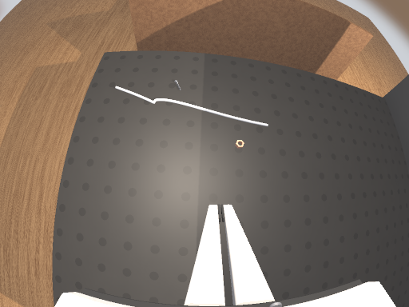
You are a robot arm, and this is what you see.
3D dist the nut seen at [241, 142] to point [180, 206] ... 189 millimeters
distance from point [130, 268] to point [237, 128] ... 374 millimeters
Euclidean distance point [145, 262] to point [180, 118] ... 313 millimeters
